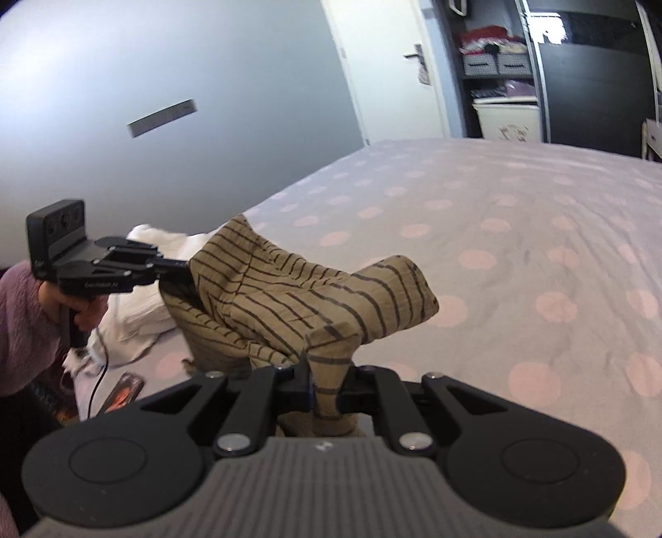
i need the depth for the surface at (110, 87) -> around 1112 millimetres
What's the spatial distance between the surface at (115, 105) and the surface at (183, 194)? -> around 680 millimetres
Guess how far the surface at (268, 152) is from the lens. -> around 1908 millimetres
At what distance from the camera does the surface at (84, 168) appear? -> around 1164 millimetres
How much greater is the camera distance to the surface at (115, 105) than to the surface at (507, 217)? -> around 574 millimetres
